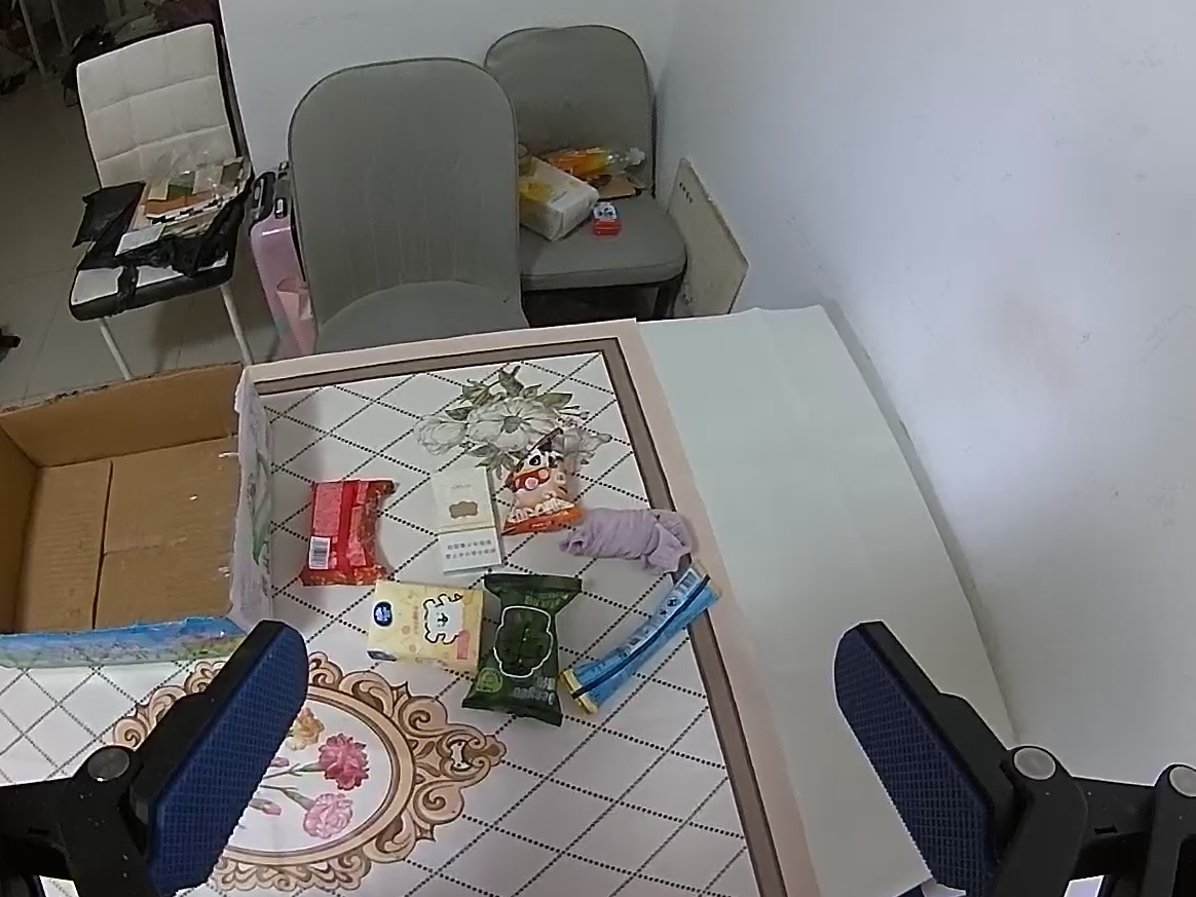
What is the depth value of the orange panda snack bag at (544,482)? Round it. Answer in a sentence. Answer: The camera's distance to the orange panda snack bag at (544,482) comes out to 60 centimetres.
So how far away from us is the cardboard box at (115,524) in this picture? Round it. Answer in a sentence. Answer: Looking through the camera, the cardboard box at (115,524) is about 55 centimetres away.
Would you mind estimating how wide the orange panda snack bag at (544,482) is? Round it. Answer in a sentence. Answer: A grasp on the orange panda snack bag at (544,482) requires a jaw opening of about 6 centimetres.
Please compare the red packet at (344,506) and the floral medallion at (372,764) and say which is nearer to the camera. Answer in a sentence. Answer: The nearer to the camera, of the red packet at (344,506) and the floral medallion at (372,764), is the floral medallion.
